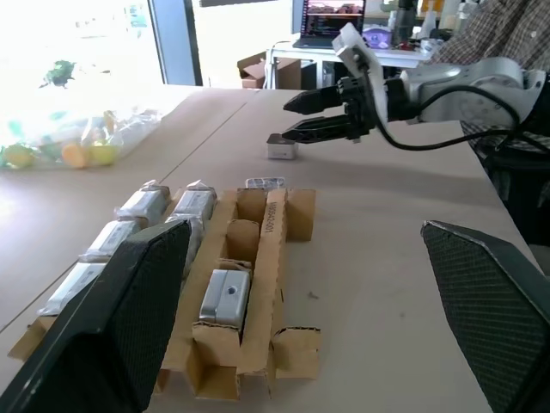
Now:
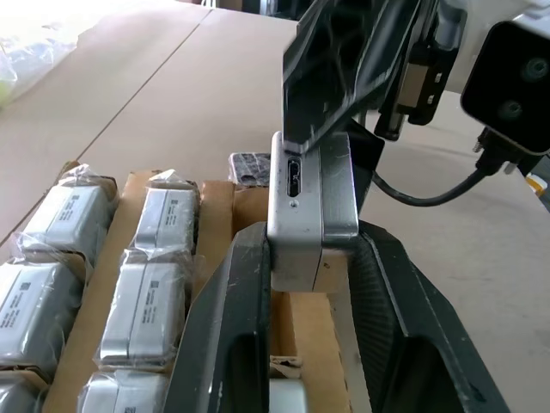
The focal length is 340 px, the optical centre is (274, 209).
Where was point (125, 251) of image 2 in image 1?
[168, 217]
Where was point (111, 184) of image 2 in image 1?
[166, 190]
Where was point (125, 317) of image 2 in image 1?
hidden
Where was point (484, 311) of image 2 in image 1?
[416, 273]
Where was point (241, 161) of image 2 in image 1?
[252, 183]
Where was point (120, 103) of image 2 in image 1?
[183, 156]
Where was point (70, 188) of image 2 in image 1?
[144, 191]
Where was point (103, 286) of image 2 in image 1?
hidden
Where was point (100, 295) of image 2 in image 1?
hidden
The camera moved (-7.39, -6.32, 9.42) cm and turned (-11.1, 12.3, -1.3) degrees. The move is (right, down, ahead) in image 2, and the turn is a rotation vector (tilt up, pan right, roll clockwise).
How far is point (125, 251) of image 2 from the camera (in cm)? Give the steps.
Same point in image 1: (168, 217)
Lens distortion: small
With the camera's turn undone = (168, 217) rotated by (11.1, -12.3, 1.3) degrees = (79, 144)
Parallax in y = 144 − 251 = -107 px
Pixels from centre = 144 − 209 = -65 px
Depth = (focal length × move down − pixels from centre × move ahead) ÷ parallax = (340 × (-6.32) − (-65) × 9.42) ÷ (-107) = (-2148.8 − (-612.3)) ÷ (-107) = -1536.5 ÷ (-107) = 14.4 cm
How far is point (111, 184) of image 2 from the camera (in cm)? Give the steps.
Same point in image 1: (166, 190)
Lens distortion: small
With the camera's turn undone = (166, 190) rotated by (11.1, -12.3, 1.3) degrees = (74, 113)
Parallax in y = 113 − 184 = -71 px
Pixels from centre = 113 − 209 = -96 px
Depth = (focal length × move down − pixels from centre × move ahead) ÷ parallax = (340 × (-6.32) − (-96) × 9.42) ÷ (-71) = (-2148.8 − (-904.32)) ÷ (-71) = -1244.48 ÷ (-71) = 17.5 cm
